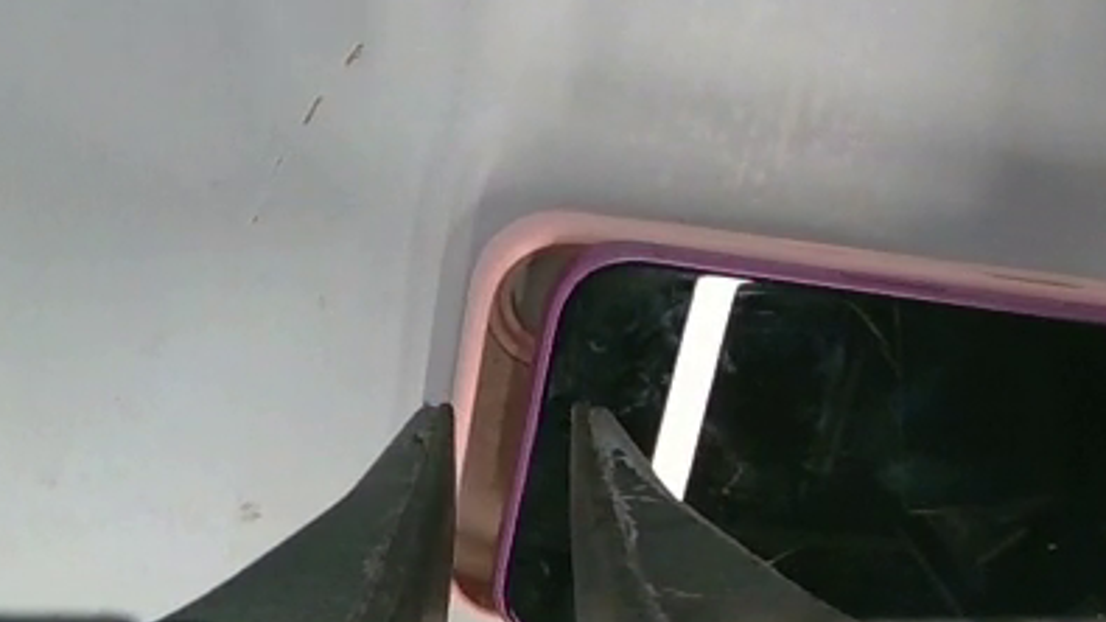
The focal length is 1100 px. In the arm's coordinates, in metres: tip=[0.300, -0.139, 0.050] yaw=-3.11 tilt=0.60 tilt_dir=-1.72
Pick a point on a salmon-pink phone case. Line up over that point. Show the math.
Salmon-pink phone case: pixel (525, 264)
Going straight down, the gripper lands at: (484, 343)
Gap right in the image ≈ 0.006 m
Gap up in the image ≈ 0.013 m
Image right, in the arm's axes = (cos(yaw), sin(yaw)) = (cos(-3.11), sin(-3.11)) = (-1.000, -0.032)
Image up, in the arm's axes = (-sin(yaw), cos(yaw)) = (0.032, -1.000)
Move = gap right · image right + gap up · image up = 0.006 · (-1.000, -0.032) + 0.013 · (0.032, -1.000) = (-0.006, -0.013) m
Target = tip + move = (0.300, -0.139) + (-0.006, -0.013) = (0.294, -0.152) m
Distance to move = √((-0.006)² + (-0.013)²) = 0.014 m
Lined up before moving (within 0.02 m)? 0.014 < 0.02, so yes
